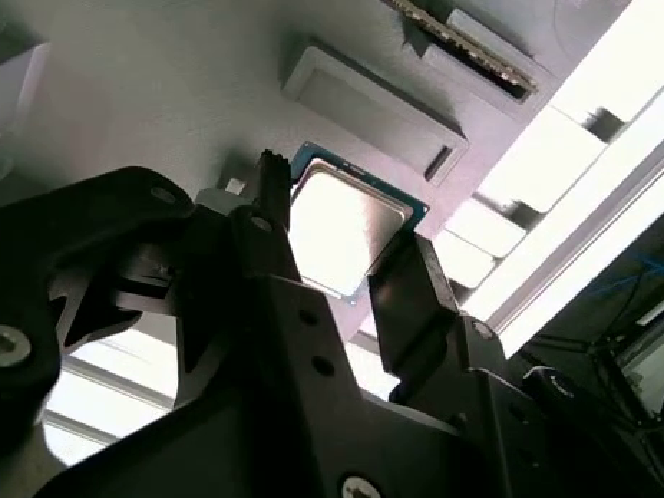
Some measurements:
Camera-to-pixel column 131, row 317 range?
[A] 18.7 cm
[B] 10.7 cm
B
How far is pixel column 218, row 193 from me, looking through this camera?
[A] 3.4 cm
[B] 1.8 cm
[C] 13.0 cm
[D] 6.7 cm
C
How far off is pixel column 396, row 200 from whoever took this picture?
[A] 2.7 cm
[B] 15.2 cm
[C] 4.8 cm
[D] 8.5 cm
B
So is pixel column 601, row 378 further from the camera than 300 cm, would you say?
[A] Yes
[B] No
B
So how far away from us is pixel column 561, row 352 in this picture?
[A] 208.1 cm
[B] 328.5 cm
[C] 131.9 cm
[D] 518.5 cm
C
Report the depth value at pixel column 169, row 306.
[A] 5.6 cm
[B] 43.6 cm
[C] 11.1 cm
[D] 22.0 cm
C
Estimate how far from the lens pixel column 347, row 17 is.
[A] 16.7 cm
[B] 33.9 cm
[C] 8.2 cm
A
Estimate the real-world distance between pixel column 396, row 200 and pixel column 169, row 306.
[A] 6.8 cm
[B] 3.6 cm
A
